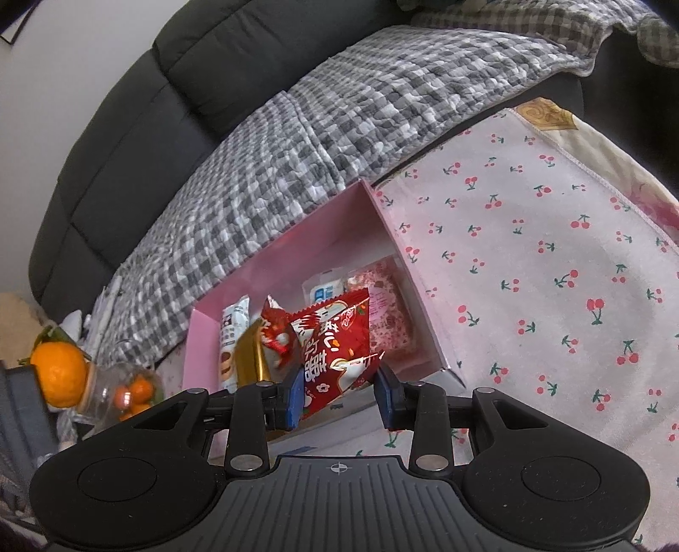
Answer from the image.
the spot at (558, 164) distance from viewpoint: 20.7cm
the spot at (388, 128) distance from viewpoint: 29.7cm
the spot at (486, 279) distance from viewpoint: 20.8cm
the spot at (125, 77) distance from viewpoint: 62.1cm
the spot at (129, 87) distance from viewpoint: 62.5cm
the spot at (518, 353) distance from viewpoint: 17.0cm
